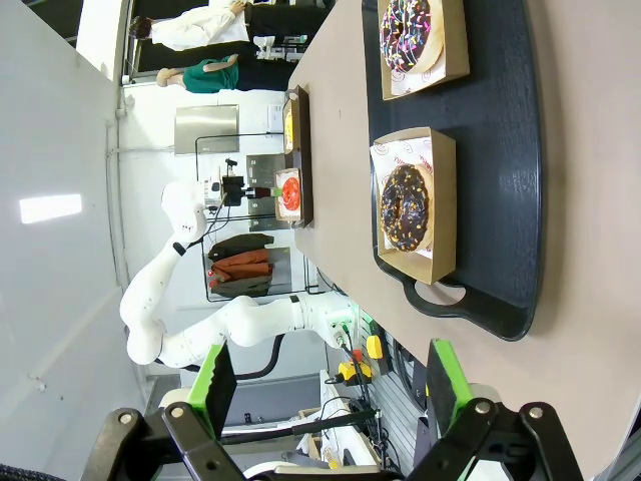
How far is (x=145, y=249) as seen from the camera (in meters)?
4.27

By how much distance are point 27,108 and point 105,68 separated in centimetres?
189.5

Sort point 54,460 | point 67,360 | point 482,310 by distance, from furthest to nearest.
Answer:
1. point 67,360
2. point 54,460
3. point 482,310

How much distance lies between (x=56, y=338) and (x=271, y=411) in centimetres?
284.8

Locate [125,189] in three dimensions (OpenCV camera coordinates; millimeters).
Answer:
(-2502, -745, 4150)

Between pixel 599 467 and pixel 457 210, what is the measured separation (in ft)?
0.85

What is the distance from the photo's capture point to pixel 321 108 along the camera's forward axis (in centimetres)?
79.9

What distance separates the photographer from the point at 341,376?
1064 mm

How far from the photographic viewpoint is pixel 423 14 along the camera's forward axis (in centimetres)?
27.4

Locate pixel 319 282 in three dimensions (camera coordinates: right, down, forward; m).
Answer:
(-0.016, 0.425, 4.543)

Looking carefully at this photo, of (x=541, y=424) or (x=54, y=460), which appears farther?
(x=54, y=460)

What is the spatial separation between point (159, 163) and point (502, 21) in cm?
463.4

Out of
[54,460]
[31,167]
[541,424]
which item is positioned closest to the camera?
[541,424]

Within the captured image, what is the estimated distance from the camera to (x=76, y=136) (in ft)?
9.80

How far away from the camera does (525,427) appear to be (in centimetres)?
7.9

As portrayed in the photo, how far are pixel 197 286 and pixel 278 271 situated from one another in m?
1.07

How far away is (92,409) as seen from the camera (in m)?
2.71

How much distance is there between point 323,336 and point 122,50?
185.18 inches

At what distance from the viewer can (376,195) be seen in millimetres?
493

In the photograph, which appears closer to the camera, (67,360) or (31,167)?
(31,167)

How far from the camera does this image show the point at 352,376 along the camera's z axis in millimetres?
1018

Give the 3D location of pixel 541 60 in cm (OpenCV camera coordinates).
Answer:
(15.7, -13.4, 20.1)

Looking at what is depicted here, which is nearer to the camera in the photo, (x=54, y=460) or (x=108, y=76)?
(x=54, y=460)
